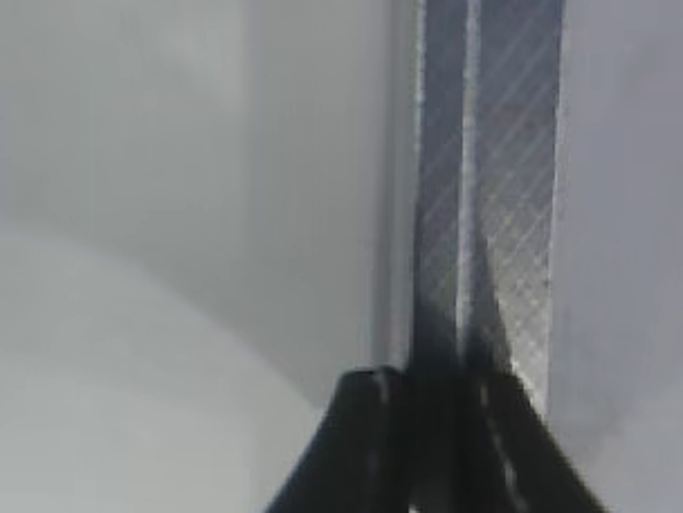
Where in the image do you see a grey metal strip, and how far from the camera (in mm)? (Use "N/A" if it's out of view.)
(497, 64), 103 mm

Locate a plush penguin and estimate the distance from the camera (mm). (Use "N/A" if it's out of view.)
N/A

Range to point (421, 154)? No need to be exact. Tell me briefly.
Measured from the camera, point (421, 154) is 105 mm away.

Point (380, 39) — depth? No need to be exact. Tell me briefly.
The depth of point (380, 39) is 104 mm.

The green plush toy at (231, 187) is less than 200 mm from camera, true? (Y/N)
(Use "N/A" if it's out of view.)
N/A

